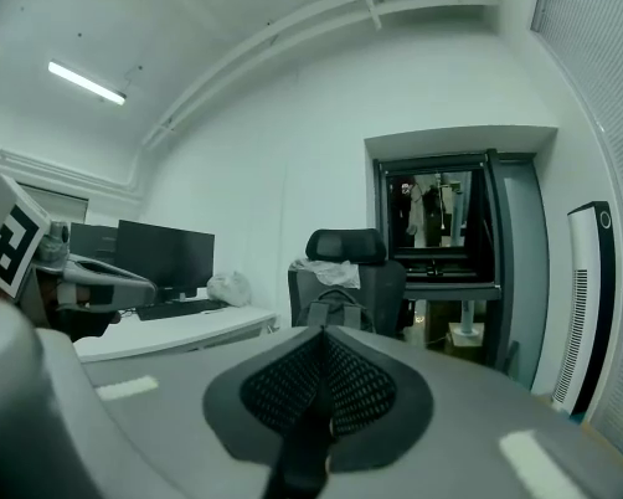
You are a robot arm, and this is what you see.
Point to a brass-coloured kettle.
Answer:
I can't tell, because I don't see any brass-coloured kettle.
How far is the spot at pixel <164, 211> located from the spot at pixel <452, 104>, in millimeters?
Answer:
Straight line: 3284 millimetres.
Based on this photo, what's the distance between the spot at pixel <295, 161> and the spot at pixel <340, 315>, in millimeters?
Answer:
Somewhere around 1003 millimetres.
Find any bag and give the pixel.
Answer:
<333, 310>
